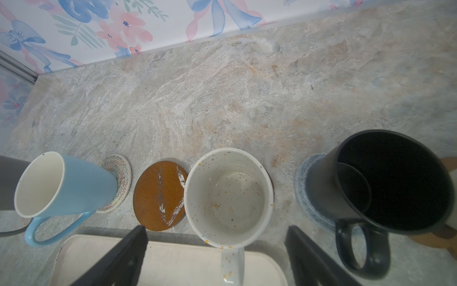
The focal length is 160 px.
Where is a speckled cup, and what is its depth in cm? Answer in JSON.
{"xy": [227, 195], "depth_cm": 24.1}
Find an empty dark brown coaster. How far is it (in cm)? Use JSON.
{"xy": [158, 195], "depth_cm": 27.7}
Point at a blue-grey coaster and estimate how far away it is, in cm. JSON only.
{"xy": [301, 183], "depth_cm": 23.4}
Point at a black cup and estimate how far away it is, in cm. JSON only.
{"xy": [385, 183], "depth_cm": 18.7}
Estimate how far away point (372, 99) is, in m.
0.254
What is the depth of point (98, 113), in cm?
40.0
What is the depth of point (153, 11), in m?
0.372
